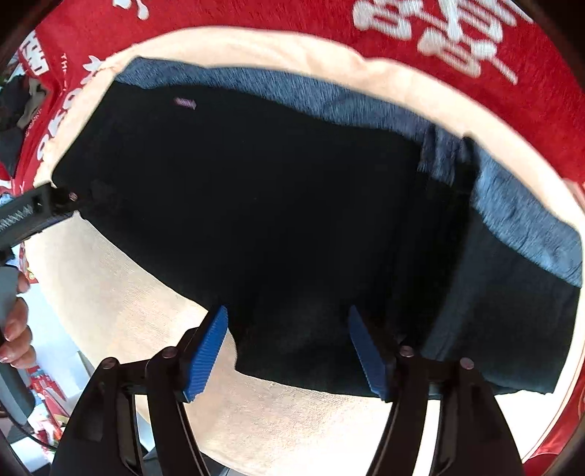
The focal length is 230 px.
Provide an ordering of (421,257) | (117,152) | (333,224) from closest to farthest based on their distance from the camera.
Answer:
1. (421,257)
2. (333,224)
3. (117,152)

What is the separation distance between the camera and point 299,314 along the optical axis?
0.415 feet

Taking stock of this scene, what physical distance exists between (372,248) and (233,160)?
0.108 m

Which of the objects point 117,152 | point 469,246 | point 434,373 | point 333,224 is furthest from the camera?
point 117,152

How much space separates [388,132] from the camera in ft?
0.426

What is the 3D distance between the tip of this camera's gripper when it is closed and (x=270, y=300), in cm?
1.4

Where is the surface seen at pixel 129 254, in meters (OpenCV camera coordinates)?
(-0.134, 0.004, 0.157)

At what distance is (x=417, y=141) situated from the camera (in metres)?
0.125

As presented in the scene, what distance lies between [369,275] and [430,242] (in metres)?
0.042

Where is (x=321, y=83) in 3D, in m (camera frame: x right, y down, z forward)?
(0.026, -0.129, 0.138)

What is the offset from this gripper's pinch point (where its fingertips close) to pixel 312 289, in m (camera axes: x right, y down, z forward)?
(0.013, -0.014, -0.001)

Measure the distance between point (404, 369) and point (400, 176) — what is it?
0.115 meters

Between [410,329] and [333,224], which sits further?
[333,224]

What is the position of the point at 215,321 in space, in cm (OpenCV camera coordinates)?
(-3.5, 3.5, 10.2)

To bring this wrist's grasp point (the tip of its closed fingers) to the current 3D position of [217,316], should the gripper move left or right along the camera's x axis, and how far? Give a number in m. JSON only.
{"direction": "left", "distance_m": 0.036}

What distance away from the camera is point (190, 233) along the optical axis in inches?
5.84

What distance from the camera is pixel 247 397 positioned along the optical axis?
0.143 meters

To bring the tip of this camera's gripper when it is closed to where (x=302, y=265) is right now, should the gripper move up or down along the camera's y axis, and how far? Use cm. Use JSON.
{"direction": "up", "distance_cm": 2.7}

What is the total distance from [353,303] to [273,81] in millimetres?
168

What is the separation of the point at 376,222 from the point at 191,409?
21.6 centimetres

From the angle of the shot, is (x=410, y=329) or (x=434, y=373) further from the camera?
(x=410, y=329)

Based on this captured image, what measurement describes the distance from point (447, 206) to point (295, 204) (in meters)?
0.094

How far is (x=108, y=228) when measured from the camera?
156 millimetres

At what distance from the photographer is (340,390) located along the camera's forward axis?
11.6cm

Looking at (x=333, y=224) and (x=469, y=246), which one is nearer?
(x=469, y=246)

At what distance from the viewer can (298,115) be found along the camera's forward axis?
0.142 meters

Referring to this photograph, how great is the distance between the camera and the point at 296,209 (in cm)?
13.9
